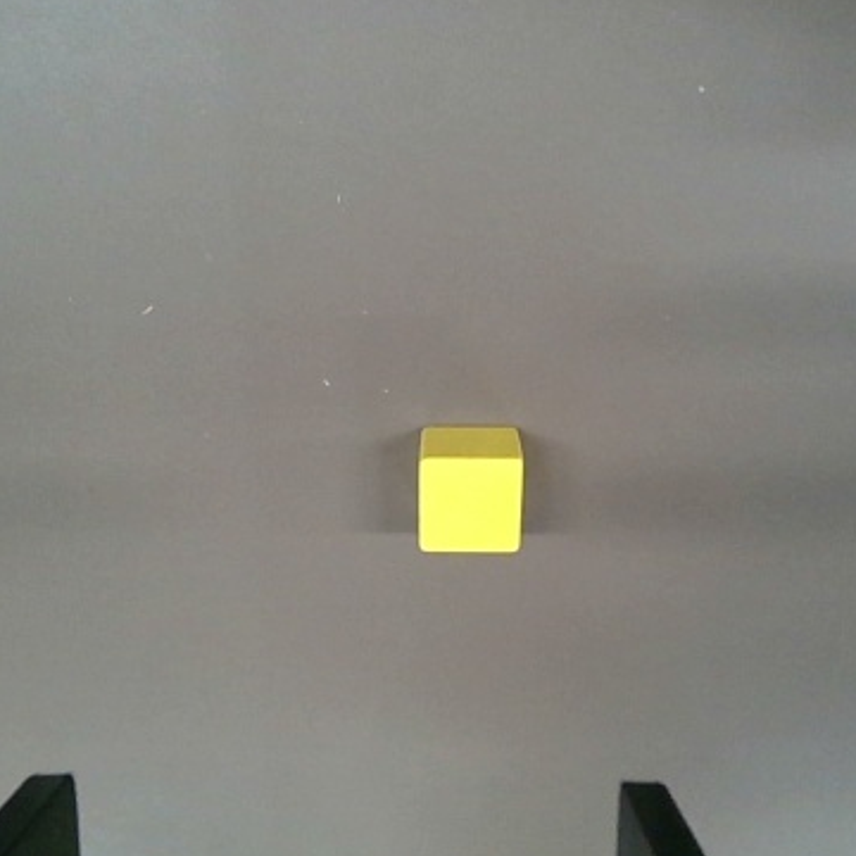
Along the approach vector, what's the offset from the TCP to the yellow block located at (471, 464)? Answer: Estimated 27.5 centimeters.
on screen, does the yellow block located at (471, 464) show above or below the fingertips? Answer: The yellow block located at (471, 464) appears above the fingertips in the image.
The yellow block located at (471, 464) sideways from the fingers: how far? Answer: Estimate: 3.9 centimeters right.
